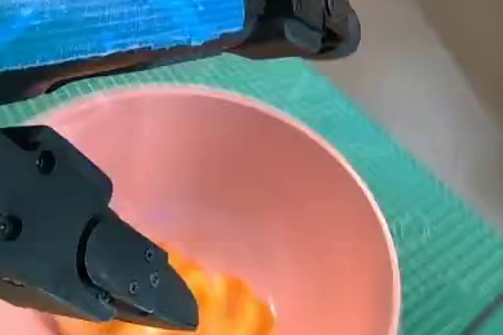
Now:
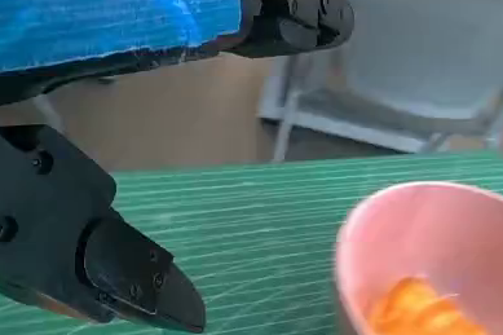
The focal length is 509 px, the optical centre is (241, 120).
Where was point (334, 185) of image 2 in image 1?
hidden
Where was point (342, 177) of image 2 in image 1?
[69, 99]
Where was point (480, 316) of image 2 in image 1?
[225, 237]
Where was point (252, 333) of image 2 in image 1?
out of view
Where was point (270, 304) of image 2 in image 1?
out of view
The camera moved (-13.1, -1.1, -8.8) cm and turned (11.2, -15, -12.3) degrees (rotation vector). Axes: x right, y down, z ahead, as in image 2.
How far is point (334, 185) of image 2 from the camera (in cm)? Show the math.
In image 1: hidden, so can't triangulate
Estimated depth ≈ 49.3 cm
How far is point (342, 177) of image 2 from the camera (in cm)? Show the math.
In image 1: (69, 99)
Lens distortion: small
Without the rotation = (69, 99) rotated by (-11.2, 15, 12.3) degrees = (205, 177)
Parallax in x = 205 − 342 = -137 px
Pixels from centre = 205 − 241 = -36 px
Depth = (focal length × move right − pixels from centre × move ahead) / parallax = (509 × (-13.1) − (-36) × (-8.8)) / (-137) = (-6667.9 − 316.8) / (-137) = -6984.7 / (-137) = 51.0 cm
